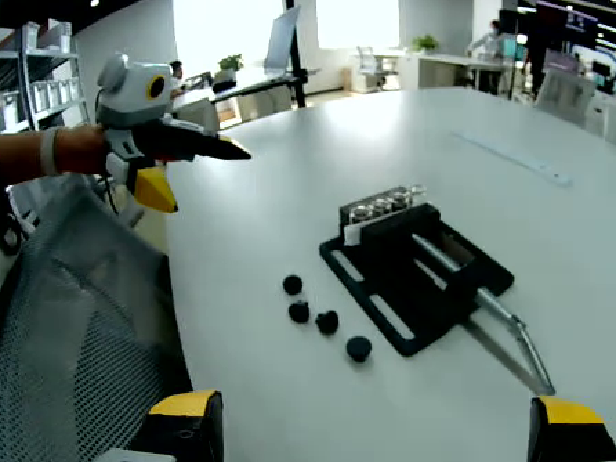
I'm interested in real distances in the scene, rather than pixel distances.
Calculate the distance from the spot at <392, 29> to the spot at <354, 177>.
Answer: 5581 millimetres
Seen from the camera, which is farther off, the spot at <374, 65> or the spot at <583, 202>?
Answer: the spot at <374, 65>
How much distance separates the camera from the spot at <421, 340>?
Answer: 196 millimetres
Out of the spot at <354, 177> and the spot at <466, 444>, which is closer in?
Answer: the spot at <466, 444>
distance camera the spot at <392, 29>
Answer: 4390 millimetres
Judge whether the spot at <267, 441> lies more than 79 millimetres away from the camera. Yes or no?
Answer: yes
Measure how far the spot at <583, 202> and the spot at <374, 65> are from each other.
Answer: 4612 millimetres
